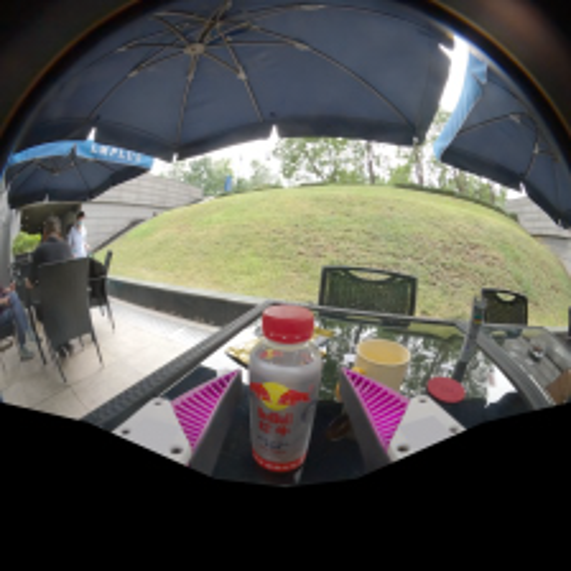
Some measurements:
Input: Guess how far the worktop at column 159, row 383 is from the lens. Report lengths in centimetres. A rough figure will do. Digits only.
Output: 30
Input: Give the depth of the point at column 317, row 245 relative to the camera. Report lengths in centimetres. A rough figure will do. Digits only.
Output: 362
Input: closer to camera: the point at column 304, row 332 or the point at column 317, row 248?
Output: point at column 304, row 332
